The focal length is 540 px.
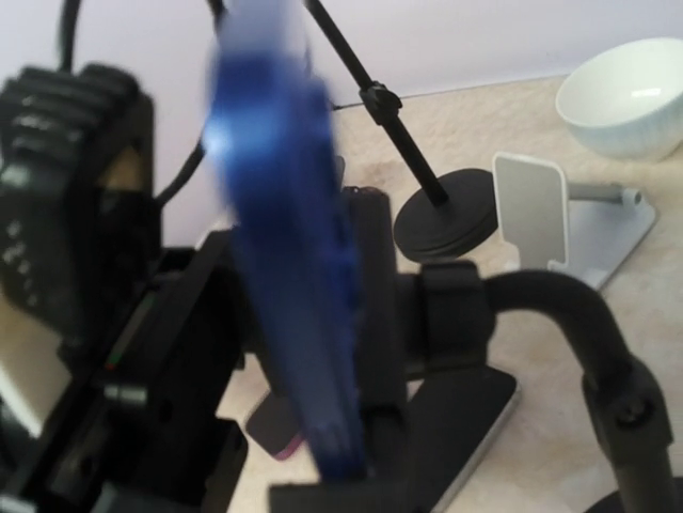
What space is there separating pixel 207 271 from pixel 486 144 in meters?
0.461

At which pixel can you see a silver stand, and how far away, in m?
[531,208], 0.333 m

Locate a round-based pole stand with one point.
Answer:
(448, 219)

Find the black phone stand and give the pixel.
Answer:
(376, 310)

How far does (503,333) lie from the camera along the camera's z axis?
368 millimetres

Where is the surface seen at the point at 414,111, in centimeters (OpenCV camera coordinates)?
(10.8, -20.0, 73.2)

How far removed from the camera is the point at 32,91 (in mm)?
84

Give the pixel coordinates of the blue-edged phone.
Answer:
(283, 247)

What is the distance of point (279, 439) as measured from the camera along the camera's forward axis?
1.338 feet

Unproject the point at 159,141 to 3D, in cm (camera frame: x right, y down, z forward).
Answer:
(-28.8, -18.8, 85.3)

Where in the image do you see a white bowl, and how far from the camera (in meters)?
[630,96], 0.416 meters

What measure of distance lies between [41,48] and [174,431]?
79.2 centimetres

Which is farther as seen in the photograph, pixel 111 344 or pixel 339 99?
pixel 339 99

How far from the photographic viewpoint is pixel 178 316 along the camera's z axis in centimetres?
14.5

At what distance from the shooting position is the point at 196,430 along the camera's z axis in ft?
0.486

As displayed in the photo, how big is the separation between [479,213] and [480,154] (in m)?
0.124

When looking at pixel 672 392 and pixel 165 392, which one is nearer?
pixel 165 392

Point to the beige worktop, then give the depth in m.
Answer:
[501, 127], 0.566 m

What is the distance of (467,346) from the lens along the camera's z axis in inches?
4.61

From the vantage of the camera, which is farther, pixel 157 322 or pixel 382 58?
pixel 382 58

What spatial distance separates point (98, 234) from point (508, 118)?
549mm

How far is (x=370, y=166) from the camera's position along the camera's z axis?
2.249ft

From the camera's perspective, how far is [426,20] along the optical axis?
68.0cm
